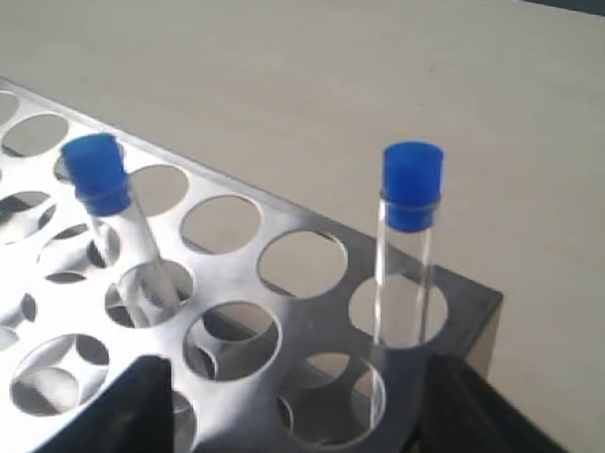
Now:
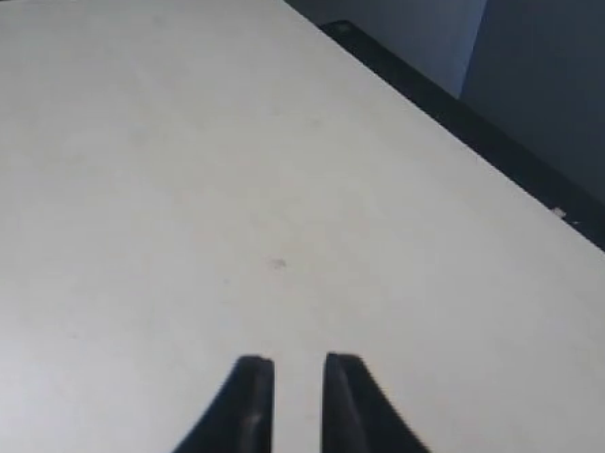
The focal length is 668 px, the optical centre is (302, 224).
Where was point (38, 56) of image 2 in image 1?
out of view
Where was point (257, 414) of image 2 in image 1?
on the gripper
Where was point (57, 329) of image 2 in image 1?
out of view
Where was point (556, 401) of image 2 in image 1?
[196, 16]
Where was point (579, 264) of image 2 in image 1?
out of view
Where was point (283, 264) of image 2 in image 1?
out of view
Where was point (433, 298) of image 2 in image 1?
out of view
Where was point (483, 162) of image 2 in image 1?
out of view
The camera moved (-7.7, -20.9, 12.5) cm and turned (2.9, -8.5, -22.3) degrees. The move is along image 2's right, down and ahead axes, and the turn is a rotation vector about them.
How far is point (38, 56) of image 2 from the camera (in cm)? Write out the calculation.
Match in image 1: out of view, so can't triangulate
Depth by eye ≈ 54.1 cm
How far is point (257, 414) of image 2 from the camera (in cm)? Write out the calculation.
Match in image 1: it moves with the camera, so can't triangulate
Depth by eye ≈ 9.4 cm
